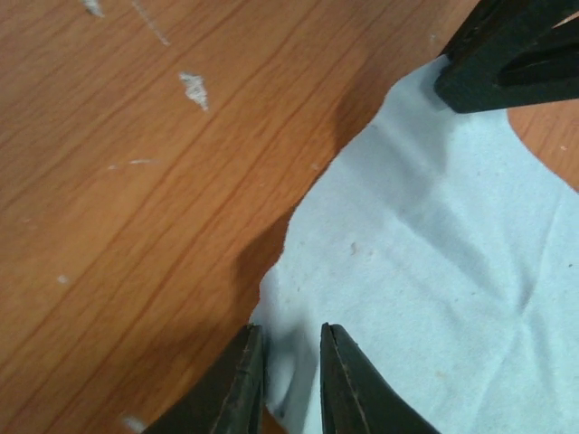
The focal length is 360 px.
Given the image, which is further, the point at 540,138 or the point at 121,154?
the point at 540,138

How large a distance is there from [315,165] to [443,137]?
0.05m

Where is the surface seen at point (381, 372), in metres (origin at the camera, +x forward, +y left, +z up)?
(0.106, -0.029, -0.047)

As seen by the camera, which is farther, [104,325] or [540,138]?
[540,138]

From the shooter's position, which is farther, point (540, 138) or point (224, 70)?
point (540, 138)

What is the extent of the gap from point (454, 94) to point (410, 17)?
0.05 meters

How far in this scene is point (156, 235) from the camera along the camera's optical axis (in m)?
0.10

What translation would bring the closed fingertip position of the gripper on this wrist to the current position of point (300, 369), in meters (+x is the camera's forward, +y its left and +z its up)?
(0.004, -0.003, -0.008)

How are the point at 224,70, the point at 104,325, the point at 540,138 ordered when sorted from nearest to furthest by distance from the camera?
the point at 104,325, the point at 224,70, the point at 540,138

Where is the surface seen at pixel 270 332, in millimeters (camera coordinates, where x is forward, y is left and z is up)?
(98, 5, -32)

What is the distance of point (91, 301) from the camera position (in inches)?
3.55

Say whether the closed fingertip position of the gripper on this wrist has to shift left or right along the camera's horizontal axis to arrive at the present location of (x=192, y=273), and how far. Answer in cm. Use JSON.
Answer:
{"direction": "left", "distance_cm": 2.7}

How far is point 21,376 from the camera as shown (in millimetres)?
83

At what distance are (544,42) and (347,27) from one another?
6.1cm

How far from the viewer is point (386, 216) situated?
0.383 feet

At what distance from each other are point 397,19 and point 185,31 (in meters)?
0.08

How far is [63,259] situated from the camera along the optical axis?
0.09 meters

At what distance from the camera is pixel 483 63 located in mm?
93

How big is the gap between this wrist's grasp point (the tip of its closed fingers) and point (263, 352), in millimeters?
8

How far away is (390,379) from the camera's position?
0.11 metres

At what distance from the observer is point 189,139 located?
10.5 cm

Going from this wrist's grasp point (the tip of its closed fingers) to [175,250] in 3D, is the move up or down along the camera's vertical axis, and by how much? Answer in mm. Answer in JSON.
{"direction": "up", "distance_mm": 26}

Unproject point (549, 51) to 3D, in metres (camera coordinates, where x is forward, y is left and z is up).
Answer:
(0.096, -0.072, 0.046)

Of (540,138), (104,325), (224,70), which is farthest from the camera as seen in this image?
(540,138)

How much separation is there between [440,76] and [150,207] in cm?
9.4

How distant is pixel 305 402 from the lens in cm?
9.8
